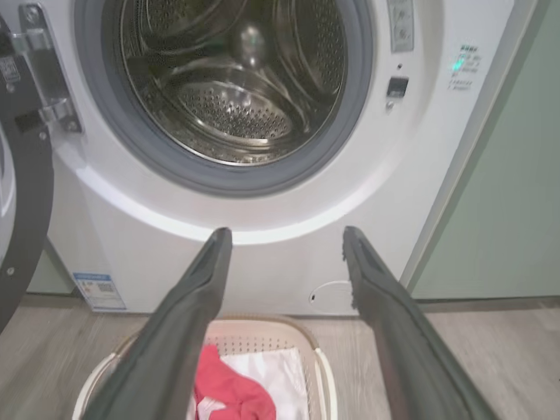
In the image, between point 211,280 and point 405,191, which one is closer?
point 211,280

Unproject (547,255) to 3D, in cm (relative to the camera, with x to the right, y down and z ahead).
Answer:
(50.6, 8.8, 50.6)

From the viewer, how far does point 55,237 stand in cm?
47.4

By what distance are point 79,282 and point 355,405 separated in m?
0.541

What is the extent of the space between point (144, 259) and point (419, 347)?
511 mm

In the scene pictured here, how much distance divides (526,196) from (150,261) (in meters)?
0.618

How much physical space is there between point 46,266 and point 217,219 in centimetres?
33.0

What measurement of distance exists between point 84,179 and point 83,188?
1.4 centimetres

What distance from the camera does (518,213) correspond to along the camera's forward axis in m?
0.441

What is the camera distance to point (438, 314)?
647 mm

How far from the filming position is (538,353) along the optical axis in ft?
1.871

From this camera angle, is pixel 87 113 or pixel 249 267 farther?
pixel 249 267

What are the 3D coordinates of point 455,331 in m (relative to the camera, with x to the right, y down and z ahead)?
(0.386, 0.267, 0.612)

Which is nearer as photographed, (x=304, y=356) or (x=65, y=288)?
(x=304, y=356)

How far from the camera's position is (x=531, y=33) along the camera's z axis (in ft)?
0.938

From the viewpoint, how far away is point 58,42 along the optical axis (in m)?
0.315

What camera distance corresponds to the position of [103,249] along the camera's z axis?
1.595 ft

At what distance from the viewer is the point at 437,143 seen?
0.360 m

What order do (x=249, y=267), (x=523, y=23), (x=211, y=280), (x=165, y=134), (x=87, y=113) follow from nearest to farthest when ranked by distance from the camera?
1. (x=211, y=280)
2. (x=523, y=23)
3. (x=87, y=113)
4. (x=165, y=134)
5. (x=249, y=267)

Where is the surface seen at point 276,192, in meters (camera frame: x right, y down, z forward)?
(-0.004, -0.027, 0.438)

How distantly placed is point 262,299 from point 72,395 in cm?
36.0

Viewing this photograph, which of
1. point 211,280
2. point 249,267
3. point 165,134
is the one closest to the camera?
point 211,280

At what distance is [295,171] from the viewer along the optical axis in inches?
16.09
